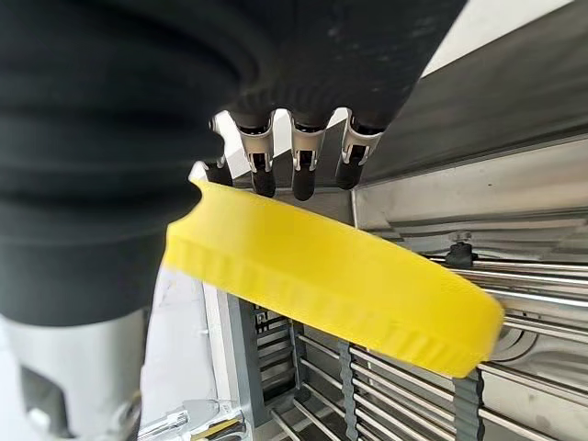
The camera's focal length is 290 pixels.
(1) Find the real distance, not the image one, between point (78, 163) and point (345, 248). No need to be exact. Don't use digits.
Solution: nine centimetres
(2) In the actual world, point (571, 310) is how far from point (95, 256)? No need to be exact. Don't use digits.
Solution: nineteen centimetres
(3) Along the viewing direction, how far away is point (345, 248)? No need to be exact. Don't use digits.
Solution: eleven centimetres
(4) Depth comparison between point (326, 233) and point (424, 61): which is farther?
Solution: point (326, 233)
(5) Distance of point (95, 256) from the lens? No need to be exact. Don't use digits.
Solution: five centimetres
(6) How far does point (117, 279) sit from point (326, 233)? No need to be exact. Don't use digits.
Solution: seven centimetres
(7) is point (571, 310) behind point (117, 279) depth-wise
Solution: yes
(8) Along the viewing direction, how far away is point (78, 163)? No need to be exact. Don't use digits.
Solution: four centimetres
